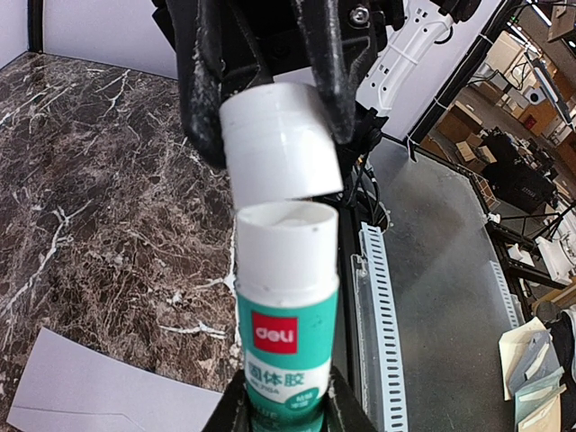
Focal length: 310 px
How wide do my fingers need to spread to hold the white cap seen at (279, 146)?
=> 0.021m
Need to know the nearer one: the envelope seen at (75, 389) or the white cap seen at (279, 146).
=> the white cap
